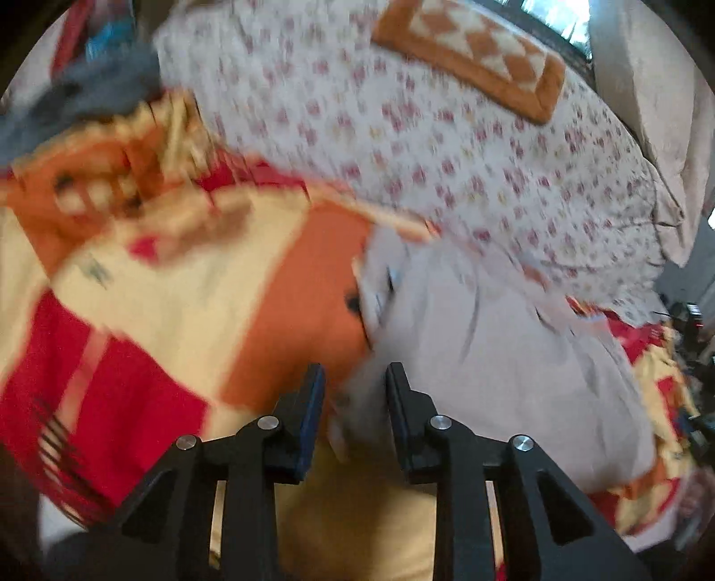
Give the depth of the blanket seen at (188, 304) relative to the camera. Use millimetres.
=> Depth: 169 millimetres.
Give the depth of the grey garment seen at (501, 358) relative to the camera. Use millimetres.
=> Depth: 193 millimetres.
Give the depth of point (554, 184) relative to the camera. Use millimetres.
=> Depth: 463 millimetres.
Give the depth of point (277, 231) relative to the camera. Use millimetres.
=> Depth: 283 millimetres.
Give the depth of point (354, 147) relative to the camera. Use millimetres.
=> Depth: 415 millimetres.
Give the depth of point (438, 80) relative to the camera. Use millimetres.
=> Depth: 384 millimetres.
